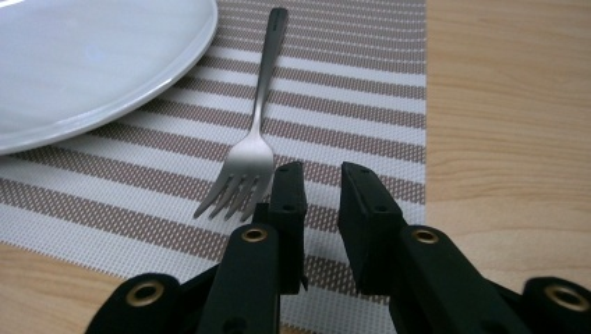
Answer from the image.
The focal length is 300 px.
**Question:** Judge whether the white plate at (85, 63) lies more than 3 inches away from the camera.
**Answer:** Yes

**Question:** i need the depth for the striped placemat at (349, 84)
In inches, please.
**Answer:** Approximately 7.0 inches.

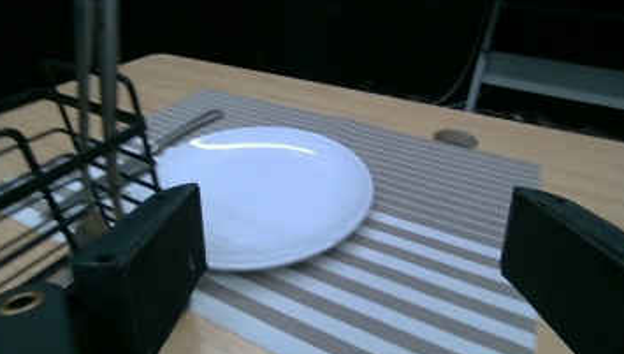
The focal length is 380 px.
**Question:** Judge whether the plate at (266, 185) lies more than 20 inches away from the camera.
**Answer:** No

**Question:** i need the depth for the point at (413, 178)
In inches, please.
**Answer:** Approximately 14.4 inches.

